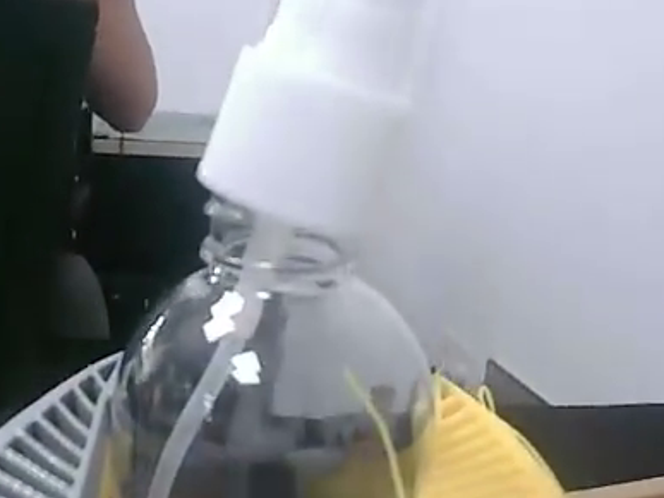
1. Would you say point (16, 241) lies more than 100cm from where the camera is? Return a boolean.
false
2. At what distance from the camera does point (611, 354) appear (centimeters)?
103
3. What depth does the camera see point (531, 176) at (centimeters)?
116
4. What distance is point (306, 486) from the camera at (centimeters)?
10
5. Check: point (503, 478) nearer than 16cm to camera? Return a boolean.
true
